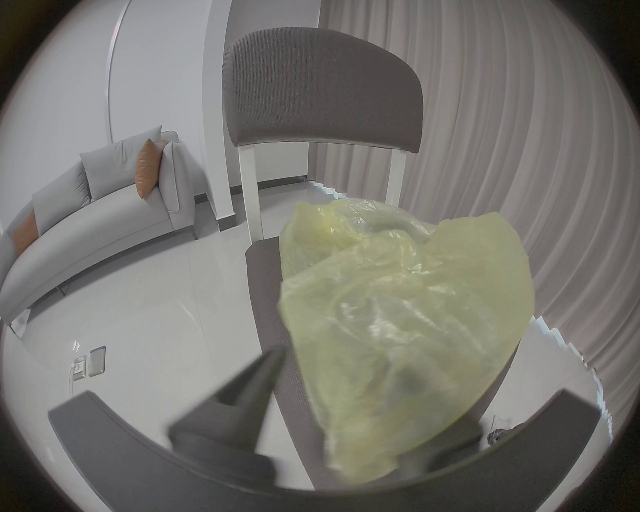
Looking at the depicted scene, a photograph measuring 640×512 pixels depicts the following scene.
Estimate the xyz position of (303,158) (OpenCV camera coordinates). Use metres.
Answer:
(-0.220, -1.210, 1.938)

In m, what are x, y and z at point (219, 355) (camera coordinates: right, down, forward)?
(-0.356, 0.346, 0.500)

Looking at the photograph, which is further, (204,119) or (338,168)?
(338,168)

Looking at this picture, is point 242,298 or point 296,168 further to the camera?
point 296,168

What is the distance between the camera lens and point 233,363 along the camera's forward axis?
1.599ft

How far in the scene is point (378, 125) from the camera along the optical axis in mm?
251

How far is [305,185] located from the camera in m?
2.039

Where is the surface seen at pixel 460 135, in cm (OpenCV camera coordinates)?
(89.0, -77.7, 76.2)

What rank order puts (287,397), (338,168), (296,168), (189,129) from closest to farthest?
(287,397) < (189,129) < (338,168) < (296,168)

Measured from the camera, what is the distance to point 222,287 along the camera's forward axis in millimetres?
738

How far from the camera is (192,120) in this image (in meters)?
0.956

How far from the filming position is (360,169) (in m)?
1.468

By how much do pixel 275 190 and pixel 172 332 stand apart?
1683 mm

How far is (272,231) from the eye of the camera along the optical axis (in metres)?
1.153

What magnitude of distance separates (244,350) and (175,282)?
557 mm

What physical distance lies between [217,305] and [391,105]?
0.862 meters

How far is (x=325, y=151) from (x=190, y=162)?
137.2 cm

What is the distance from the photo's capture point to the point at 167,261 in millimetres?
827

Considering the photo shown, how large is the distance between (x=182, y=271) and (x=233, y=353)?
582 mm

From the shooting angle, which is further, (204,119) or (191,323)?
(204,119)

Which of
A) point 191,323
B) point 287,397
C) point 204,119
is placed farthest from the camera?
point 204,119

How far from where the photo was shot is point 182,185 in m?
0.767

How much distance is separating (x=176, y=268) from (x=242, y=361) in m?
0.686
